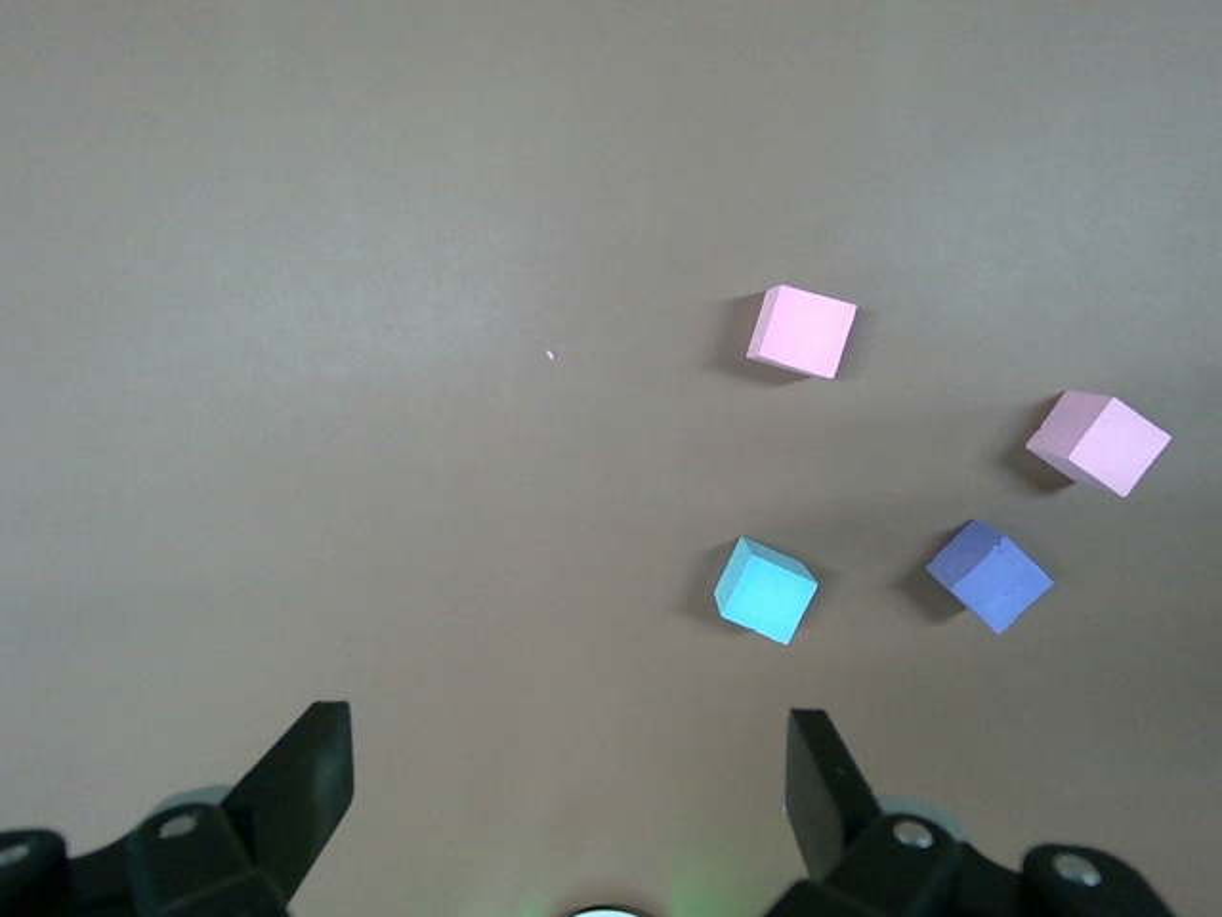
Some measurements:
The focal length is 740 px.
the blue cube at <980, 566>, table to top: 6 cm.
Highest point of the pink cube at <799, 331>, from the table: 6 cm.
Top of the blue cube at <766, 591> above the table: 6 cm.
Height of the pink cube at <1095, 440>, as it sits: 6 cm.
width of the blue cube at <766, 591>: 7 cm.
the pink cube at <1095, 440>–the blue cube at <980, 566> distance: 13 cm.
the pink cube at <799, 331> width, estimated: 7 cm.
